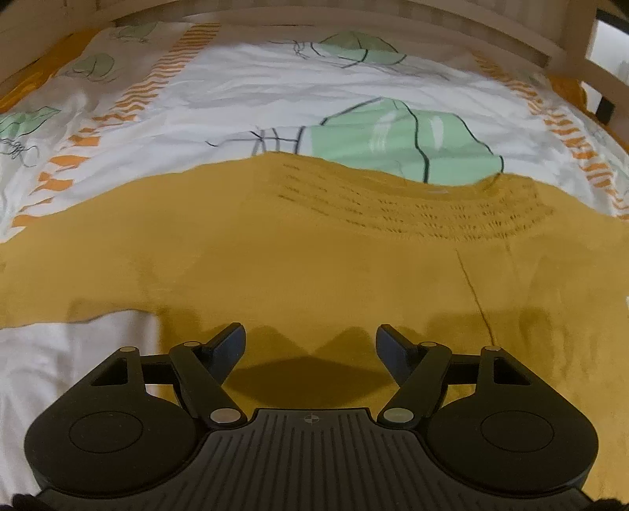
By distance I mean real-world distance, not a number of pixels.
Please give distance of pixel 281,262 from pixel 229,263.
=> They're about 31 millimetres apart.
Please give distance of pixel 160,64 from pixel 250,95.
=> They're about 323 millimetres apart.
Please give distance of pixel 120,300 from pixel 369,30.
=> They're about 870 millimetres apart.
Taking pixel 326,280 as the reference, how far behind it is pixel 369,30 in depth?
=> The gap is 453 millimetres.
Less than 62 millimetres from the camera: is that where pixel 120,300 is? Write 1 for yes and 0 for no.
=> 0
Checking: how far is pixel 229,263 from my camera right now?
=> Approximately 170 millimetres.
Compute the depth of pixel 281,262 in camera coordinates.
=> Maybe 173 millimetres.
